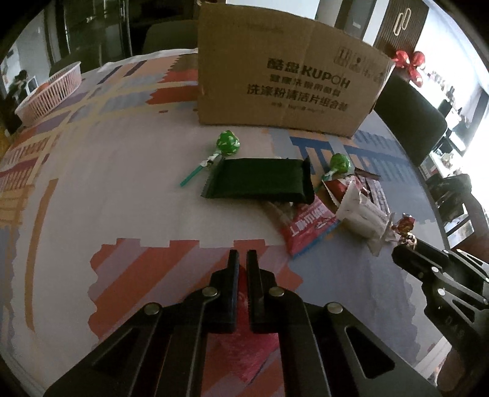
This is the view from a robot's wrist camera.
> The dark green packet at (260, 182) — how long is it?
0.088m
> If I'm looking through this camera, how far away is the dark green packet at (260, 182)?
0.152m
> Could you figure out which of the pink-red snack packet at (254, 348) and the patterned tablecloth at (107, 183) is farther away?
The patterned tablecloth
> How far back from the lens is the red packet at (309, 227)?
0.148m
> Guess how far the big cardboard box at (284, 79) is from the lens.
0.162m
